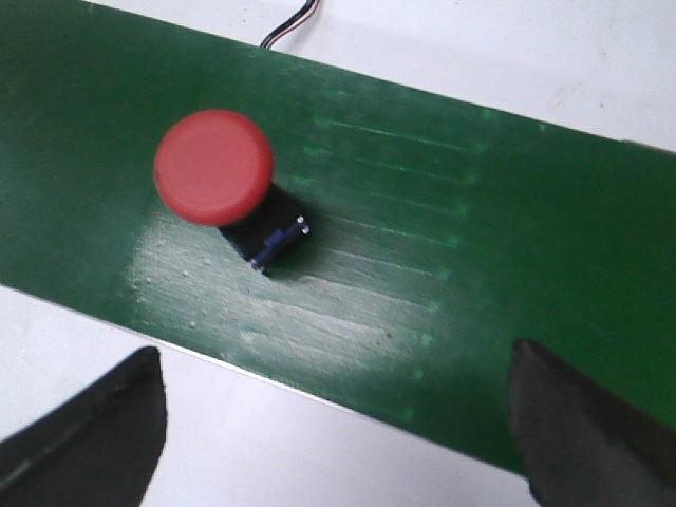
- depth of the surface at (175, 402)
(in meters) Format: JSON
- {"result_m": 0.287}
- How far apart are the surface at (213, 437) and the surface at (275, 176) in real space, point to point? (in meters) Format: JSON
- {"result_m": 0.146}
- In terms of distance from the camera, by what margin does the surface at (192, 330) exceed the surface at (176, 209)? (in meters) Format: JSON
- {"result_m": 0.063}
- How much distance separates the camera from the surface at (275, 176)? (in meters) Format: JSON
- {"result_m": 0.239}
- How far does the surface at (81, 16) lie from the point of view of this shot? (in meters) Format: JSON
- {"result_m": 0.267}
- For this image, determine the depth of the surface at (213, 437). (in meters) Format: JSON
- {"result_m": 0.281}
- Quick sanity check: the surface at (306, 156) more than 0.1m out from the camera? Format: JSON
- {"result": true}
